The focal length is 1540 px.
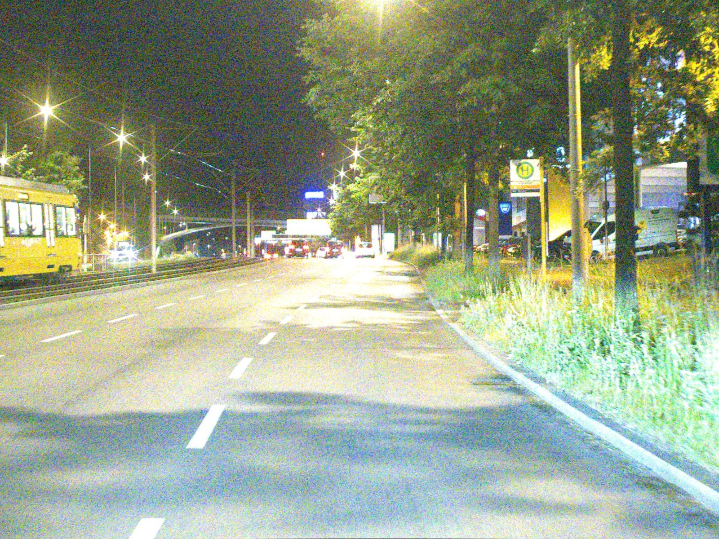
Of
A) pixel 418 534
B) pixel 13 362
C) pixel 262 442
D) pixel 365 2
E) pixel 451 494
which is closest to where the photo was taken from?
pixel 418 534

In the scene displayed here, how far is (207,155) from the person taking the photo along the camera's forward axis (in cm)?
7744

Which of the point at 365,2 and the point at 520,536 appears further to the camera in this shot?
the point at 365,2

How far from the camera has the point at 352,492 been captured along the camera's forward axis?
953 centimetres

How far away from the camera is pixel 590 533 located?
8.30 meters

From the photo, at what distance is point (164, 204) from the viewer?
7721 centimetres

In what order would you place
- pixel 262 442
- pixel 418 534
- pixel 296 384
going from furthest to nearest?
pixel 296 384
pixel 262 442
pixel 418 534

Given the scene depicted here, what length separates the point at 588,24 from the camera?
70.8ft

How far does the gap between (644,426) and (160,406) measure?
15.9 ft

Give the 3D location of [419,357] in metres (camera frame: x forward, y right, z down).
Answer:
(21.02, 0.81, 1.20)

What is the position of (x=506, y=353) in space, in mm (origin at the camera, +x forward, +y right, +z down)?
(20284, 1943, 1098)

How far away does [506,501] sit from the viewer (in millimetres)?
9396

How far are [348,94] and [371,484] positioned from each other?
3208 centimetres

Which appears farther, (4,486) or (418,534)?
(4,486)

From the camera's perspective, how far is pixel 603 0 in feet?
66.3

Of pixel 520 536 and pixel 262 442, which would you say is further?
pixel 262 442

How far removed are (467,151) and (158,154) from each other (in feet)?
101

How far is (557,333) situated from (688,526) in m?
10.0

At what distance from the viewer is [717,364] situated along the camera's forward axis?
12557 millimetres

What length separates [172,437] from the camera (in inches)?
481

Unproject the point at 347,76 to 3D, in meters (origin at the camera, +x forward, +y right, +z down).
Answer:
(39.08, -0.30, -4.86)

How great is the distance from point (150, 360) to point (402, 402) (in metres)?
5.71

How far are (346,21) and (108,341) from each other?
52.2ft
